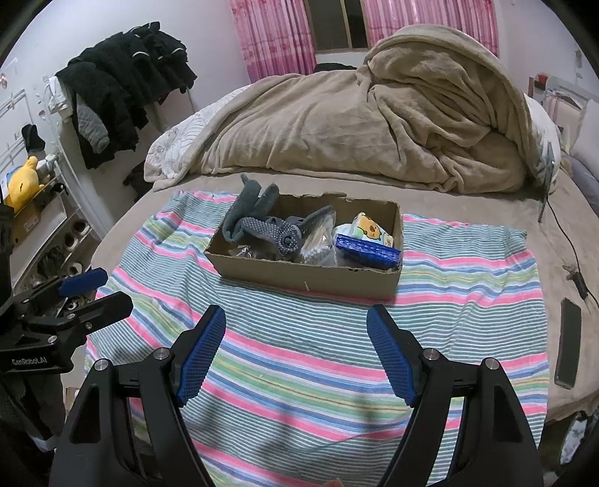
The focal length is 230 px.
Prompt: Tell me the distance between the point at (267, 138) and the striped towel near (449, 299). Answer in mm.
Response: About 514mm

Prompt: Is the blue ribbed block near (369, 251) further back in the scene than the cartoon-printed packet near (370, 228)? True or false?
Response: False

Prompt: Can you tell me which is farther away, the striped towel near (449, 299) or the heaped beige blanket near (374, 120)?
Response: The heaped beige blanket

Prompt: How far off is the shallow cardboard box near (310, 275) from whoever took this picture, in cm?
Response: About 25.7cm

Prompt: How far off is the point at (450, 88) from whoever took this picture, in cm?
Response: About 31.2cm

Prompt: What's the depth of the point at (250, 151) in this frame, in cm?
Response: About 56.5cm

